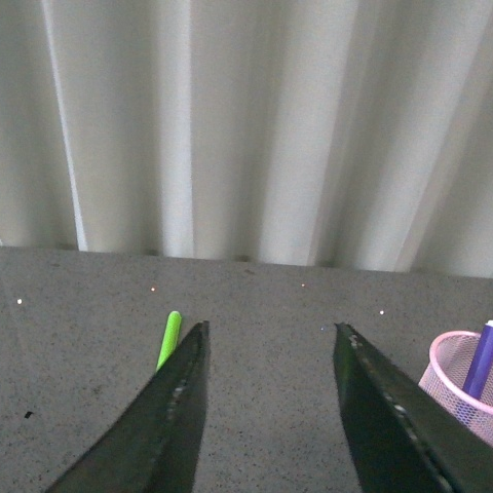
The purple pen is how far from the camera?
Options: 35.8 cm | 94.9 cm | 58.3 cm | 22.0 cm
35.8 cm
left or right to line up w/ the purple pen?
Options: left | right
right
